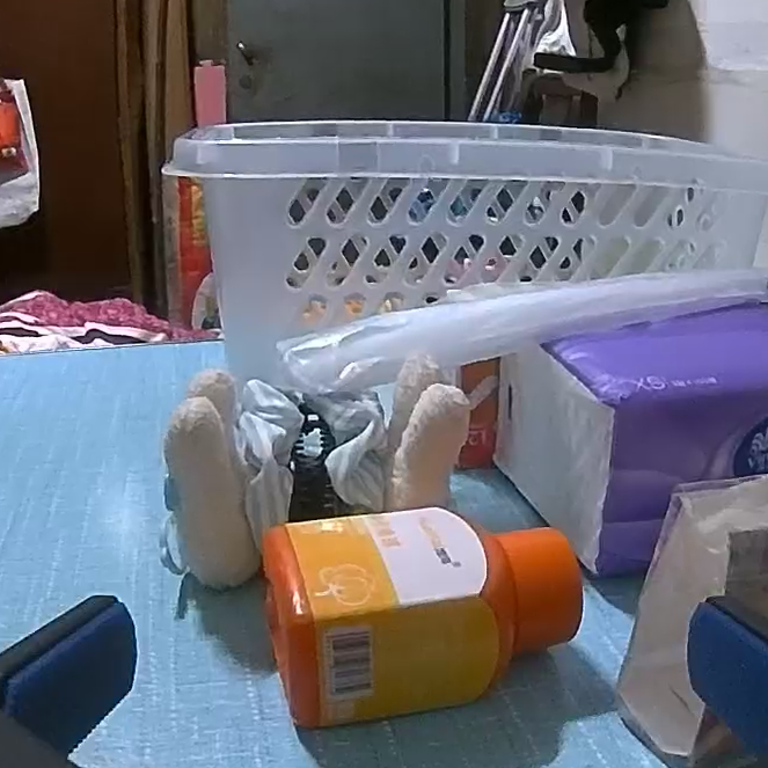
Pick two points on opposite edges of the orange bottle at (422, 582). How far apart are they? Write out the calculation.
Real span ~ 5.3 cm
Edge pixels: (412, 510), (440, 708)
Span in pixels = sqrt((440 - 412)**2 + (708 - 510)**2) = 200 px
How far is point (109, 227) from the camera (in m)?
2.344
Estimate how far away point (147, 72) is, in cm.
245.8
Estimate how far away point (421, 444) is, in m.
0.258
